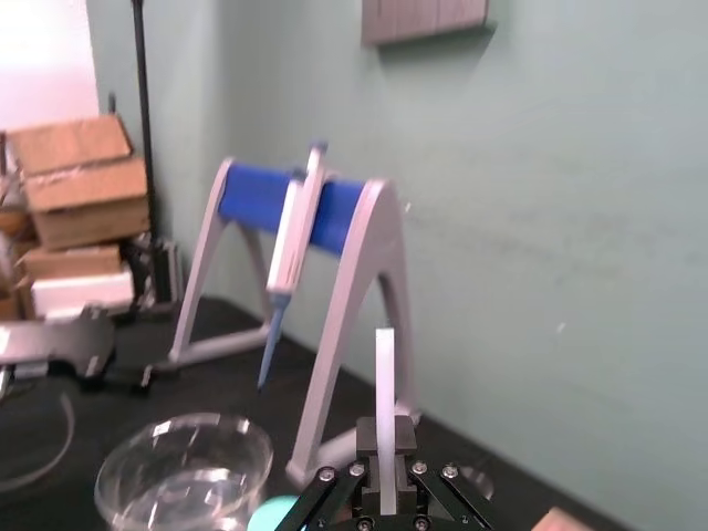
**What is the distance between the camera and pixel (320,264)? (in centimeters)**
The camera is 106.0 centimeters from pixel (320,264).

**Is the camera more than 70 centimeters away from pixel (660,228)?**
Nope

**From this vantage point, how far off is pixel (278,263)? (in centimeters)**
I'd estimate 41.4 centimeters.

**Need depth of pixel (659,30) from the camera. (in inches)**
Its depth is about 20.3 inches.

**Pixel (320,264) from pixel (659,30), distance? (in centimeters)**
That's roughly 75.8 centimeters.

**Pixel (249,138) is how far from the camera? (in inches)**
Maybe 47.5 inches.

